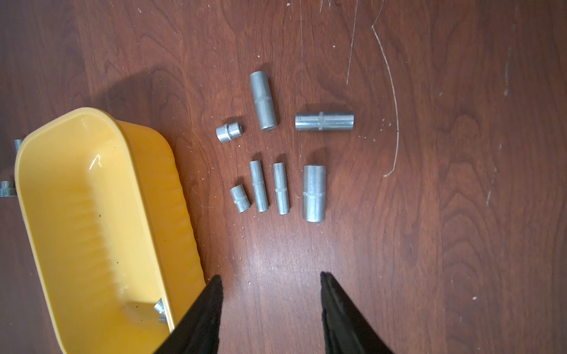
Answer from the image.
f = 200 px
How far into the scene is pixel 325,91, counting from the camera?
Pixel 325,91 sits 6.8 inches from the camera.
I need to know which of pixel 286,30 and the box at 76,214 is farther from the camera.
Checking pixel 286,30 against the box at 76,214, the farther from the camera turns out to be the box at 76,214.
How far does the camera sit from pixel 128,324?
In this image, the depth of pixel 128,324 is roughly 9.9 inches.
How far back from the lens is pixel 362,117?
The z-distance from the camera to pixel 362,117 is 6.5 inches.
